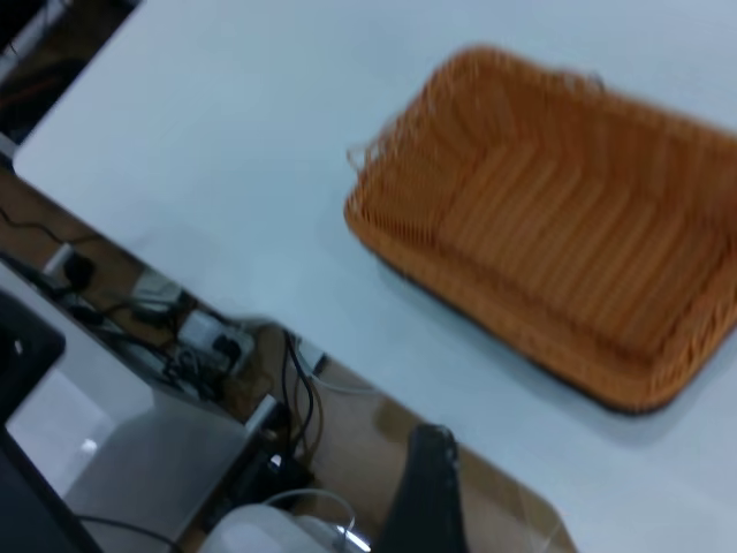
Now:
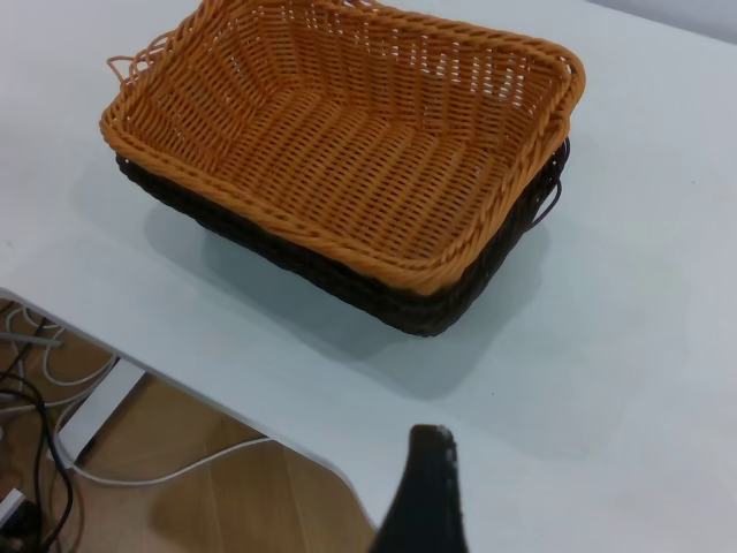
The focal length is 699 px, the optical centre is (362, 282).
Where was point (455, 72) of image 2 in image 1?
[674, 159]
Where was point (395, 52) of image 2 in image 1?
[613, 129]
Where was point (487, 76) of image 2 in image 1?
[707, 168]
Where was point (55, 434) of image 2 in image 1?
[296, 347]
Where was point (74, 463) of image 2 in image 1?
[312, 372]
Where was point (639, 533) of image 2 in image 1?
out of view
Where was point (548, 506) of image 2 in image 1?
out of view
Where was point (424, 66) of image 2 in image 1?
[643, 144]
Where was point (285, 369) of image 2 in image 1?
[499, 428]
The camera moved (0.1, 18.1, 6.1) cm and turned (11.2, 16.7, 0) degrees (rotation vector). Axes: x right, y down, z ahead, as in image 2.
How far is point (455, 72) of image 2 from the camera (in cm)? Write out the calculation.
In image 1: (674, 159)
Lens distortion: small
Corrected for the turn = (674, 159) rotated by (-11.2, -16.7, 0) degrees = (449, 302)
Disparity in y = 302 - 72 = 230 px
Pixels from centre = 302 - 282 = 20 px
Depth = (focal length × move down - pixels from centre × move ahead) / disparity = (699 × 18.1 - 20 × 6.1) / 230 = (12651.9 - 122) / 230 = 12529.9 / 230 = 54.5 cm
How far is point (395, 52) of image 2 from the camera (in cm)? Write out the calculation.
In image 1: (613, 129)
Lens distortion: small
Corrected for the turn = (613, 129) rotated by (-11.2, -16.7, 0) degrees = (396, 274)
Disparity in y = 274 - 52 = 222 px
Pixels from centre = 274 - 282 = -8 px
Depth = (focal length × move down - pixels from centre × move ahead) / disparity = (699 × 18.1 - (-8) × 6.1) / 222 = (12651.9 - (-48.8)) / 222 = 12700.7 / 222 = 57.2 cm
